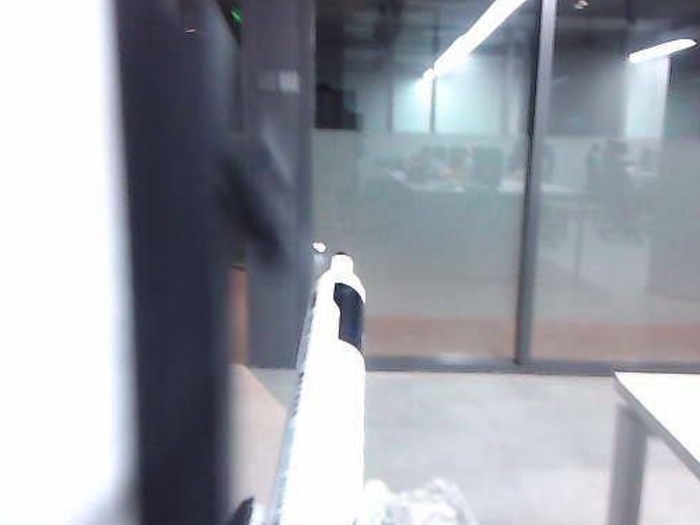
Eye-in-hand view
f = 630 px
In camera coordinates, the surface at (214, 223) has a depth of 20.1 cm.
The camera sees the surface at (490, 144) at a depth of 298.5 cm.
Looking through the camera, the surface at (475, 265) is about 305.5 cm away.
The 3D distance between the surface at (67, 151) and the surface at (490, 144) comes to 292.5 cm.
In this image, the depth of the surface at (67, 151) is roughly 20.7 cm.
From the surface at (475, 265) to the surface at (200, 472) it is 291.1 cm.
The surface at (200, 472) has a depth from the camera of 22.1 cm.
